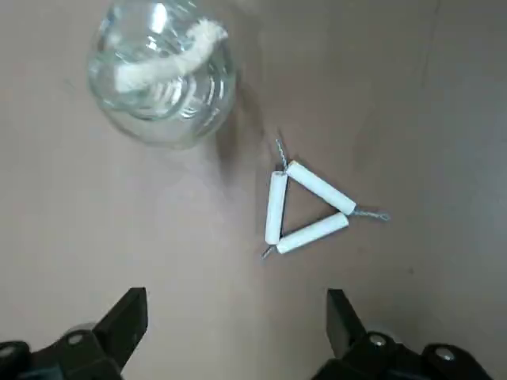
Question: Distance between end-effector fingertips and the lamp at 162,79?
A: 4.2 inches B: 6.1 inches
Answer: A

